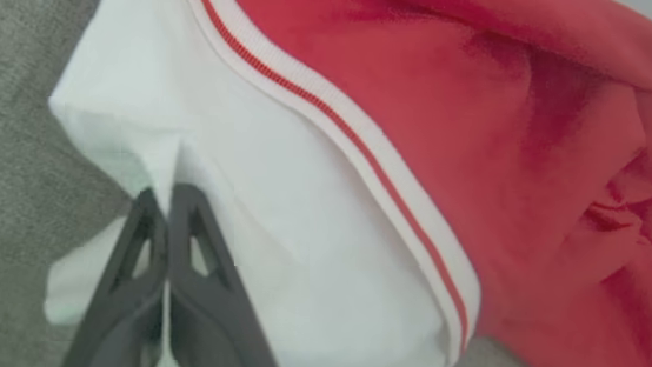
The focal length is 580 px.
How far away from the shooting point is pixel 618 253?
0.879 ft

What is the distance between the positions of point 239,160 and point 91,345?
8.4 cm

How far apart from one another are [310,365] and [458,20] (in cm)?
13.0

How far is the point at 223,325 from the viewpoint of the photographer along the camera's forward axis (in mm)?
74

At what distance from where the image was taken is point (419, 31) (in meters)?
0.206

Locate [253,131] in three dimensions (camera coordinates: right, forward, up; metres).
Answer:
(-0.019, 0.154, 0.014)

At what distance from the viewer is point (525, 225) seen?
23.2cm

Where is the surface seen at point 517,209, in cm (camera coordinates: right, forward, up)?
(6.7, 23.4, -1.0)

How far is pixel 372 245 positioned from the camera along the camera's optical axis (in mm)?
171

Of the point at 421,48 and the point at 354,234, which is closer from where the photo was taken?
the point at 354,234

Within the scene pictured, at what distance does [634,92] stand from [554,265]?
0.267 feet

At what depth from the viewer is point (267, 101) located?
15.9 centimetres

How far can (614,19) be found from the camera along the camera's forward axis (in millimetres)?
251

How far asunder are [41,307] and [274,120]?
0.079m

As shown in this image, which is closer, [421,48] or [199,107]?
[199,107]

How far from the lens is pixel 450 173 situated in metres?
0.210

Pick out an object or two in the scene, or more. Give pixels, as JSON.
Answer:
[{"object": "white sleeve", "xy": [230, 209]}]

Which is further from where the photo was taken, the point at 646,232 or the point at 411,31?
the point at 646,232
